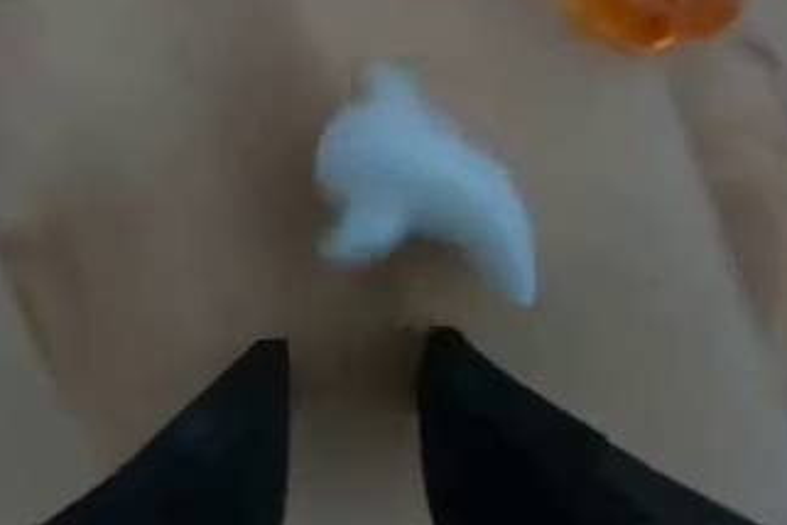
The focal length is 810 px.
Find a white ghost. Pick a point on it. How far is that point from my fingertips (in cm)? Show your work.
Where the fingertips would meet: at (354, 364), depth ≈ 10.9 cm
White ghost: at (410, 185), depth ≈ 9.1 cm
Ahead = object depth − fingertip depth = 9.1 − 10.9 = -1.8 cm
Right of the fingertips ≈ 0.5 cm
Down from the fingertips ≈ -2.3 cm
Distance = √(ahead² + right² + down²) = √((-1.8)² + 0.5² + (-2.3)²) = 3.0 cm
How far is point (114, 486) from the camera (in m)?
0.065
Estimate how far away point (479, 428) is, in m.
0.082
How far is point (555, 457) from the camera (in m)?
0.070
